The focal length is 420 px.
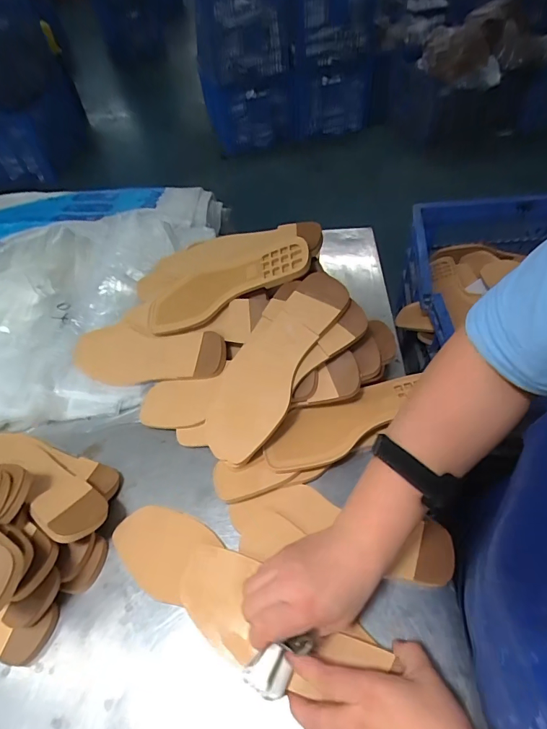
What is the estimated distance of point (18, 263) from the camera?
2.234ft

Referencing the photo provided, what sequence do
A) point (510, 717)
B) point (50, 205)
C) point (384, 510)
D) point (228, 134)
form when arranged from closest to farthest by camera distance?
point (510, 717)
point (384, 510)
point (50, 205)
point (228, 134)

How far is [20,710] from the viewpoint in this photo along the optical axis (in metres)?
0.402

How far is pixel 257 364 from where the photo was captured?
1.719ft

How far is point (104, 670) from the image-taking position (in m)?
0.417

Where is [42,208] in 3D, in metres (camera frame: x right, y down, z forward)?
(-0.499, -0.337, 0.913)

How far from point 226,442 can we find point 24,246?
49.8 centimetres

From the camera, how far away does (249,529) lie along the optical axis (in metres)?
0.482

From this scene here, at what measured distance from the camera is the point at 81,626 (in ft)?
1.442

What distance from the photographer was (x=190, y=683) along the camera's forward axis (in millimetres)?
409

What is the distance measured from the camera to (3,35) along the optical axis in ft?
4.589

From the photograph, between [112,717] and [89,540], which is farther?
[89,540]

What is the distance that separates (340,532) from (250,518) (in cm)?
14.9

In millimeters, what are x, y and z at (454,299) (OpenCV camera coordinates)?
(280, -101, 650)

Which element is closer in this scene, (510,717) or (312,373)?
(510,717)

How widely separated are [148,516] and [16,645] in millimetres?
167

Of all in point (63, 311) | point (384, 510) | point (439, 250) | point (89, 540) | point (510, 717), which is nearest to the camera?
point (510, 717)

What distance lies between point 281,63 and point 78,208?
0.558m

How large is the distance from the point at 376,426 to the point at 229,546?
0.722ft

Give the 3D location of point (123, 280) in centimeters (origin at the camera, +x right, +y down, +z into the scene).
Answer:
(-23.7, -13.2, 66.4)

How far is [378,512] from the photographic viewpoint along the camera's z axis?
36.8cm

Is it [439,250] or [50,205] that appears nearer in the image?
[439,250]

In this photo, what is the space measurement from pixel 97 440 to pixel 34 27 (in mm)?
1578
